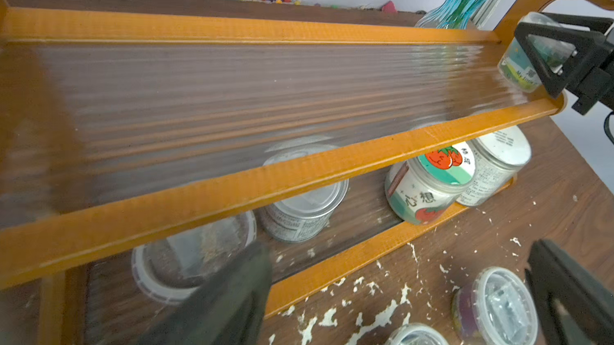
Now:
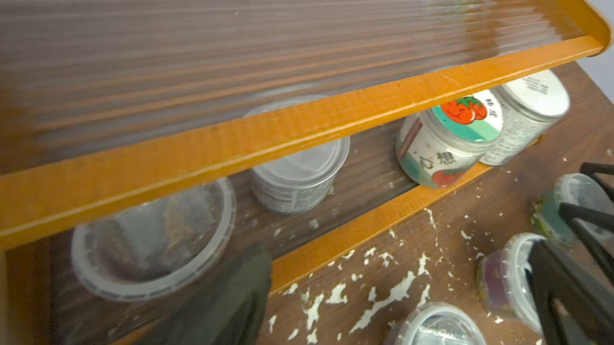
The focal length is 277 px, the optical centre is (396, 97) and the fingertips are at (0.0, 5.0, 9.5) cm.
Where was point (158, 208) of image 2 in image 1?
[198, 230]
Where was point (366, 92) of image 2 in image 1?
[368, 145]
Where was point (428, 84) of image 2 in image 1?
[414, 138]
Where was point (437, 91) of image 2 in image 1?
[421, 144]
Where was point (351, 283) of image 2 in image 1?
[341, 308]
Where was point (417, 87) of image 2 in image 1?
[405, 140]
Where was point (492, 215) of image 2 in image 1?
[468, 252]
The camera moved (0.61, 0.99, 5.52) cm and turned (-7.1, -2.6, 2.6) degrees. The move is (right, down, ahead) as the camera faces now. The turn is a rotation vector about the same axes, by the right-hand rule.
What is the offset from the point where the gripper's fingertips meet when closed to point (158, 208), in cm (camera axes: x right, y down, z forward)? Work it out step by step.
Same point in image 1: (198, 230)
Lens distortion: small
Without the rotation = (198, 230) rotated by (7.1, 2.6, -2.6) degrees = (231, 195)
Shift in x = 231 − 158 = 73 px
Pixels from centre = 231 − 396 = -165 px
Depth = (focal length × move right − pixels from centre × move ahead) ÷ shift = (277 × 0.61 − (-165) × 5.52) ÷ 73 = (168.97 − (-910.8)) ÷ 73 = 1079.77 ÷ 73 = 14.8 cm
Right of the camera ≈ -12.8 cm
Down from the camera ≈ 5.6 cm
From the fingertips = (right, down, depth) − fingertips = (-12.8, 5.6, 14.8) − (0.0, 5.0, 9.5) = (-12.8, 0.6, 5.3) cm
Would closing now pinch that exact spot? no
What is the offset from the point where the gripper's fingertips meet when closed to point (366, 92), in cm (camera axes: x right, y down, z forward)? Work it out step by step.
Same point in image 1: (368, 145)
Lens distortion: small, but non-square pixels can throw off triangulation
Depth by eye ≈ 15.2 cm
Right of the camera = (x − centre x) × depth ÷ focal length = (366 − 396) × 15.2 ÷ 277 = -1.6 cm
Down from the camera = (y − centre y) × depth ÷ focal length = (92 − 97) × 15.2 ÷ 277 = -0.3 cm
From the fingertips = (right, down, depth) − fingertips = (-1.6, -0.3, 15.2) − (0.0, 5.0, 9.5) = (-1.6, -5.3, 5.7) cm
Would closing now pinch that exact spot? no
